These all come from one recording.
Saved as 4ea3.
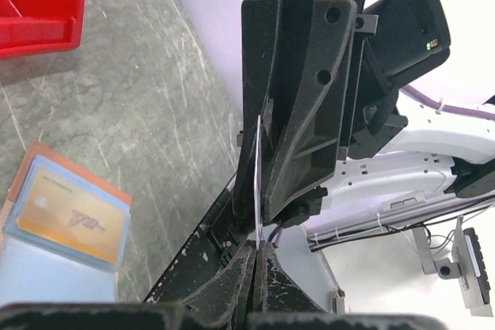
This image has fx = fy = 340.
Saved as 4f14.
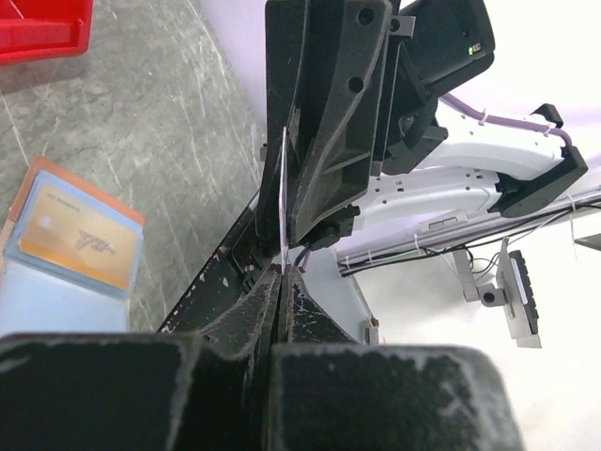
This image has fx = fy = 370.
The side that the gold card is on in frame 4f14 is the left.
